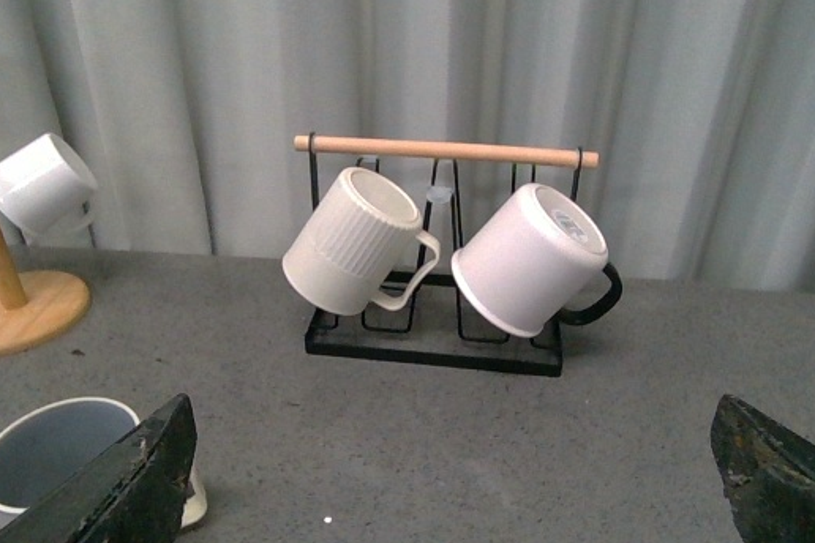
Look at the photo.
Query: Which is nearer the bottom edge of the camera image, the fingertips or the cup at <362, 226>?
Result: The fingertips are nearer the bottom of the camera image than the cup at <362, 226>.
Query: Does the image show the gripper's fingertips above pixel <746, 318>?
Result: No.
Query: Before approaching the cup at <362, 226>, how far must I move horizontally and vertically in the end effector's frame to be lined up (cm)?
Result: It's 3.0 cm to the left and 13.9 cm down.
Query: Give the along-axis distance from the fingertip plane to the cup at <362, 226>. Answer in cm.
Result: Approx. 34.9 cm.
